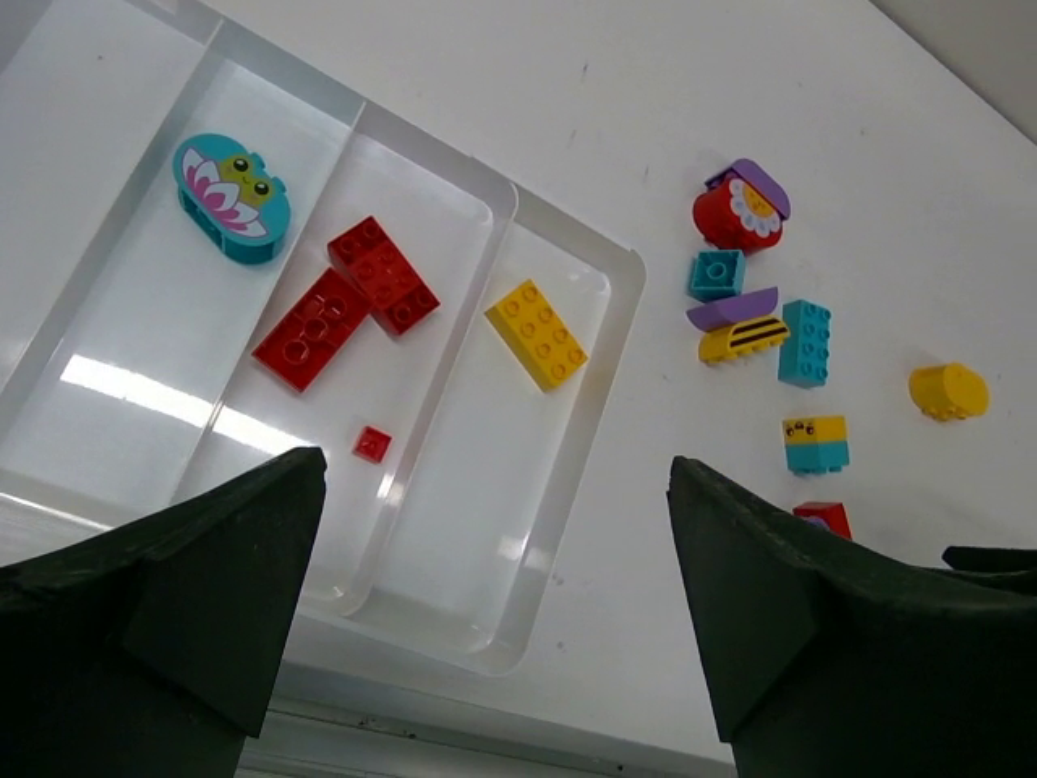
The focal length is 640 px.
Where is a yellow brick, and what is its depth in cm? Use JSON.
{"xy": [524, 316], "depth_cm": 39.2}
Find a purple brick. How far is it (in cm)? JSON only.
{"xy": [725, 312], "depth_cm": 44.7}
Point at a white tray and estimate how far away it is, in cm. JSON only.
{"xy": [138, 401], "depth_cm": 31.7}
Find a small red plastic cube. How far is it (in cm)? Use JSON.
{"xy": [373, 444], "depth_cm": 35.6}
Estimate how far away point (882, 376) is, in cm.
55.4
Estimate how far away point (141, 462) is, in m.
0.314
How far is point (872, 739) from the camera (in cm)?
6.7
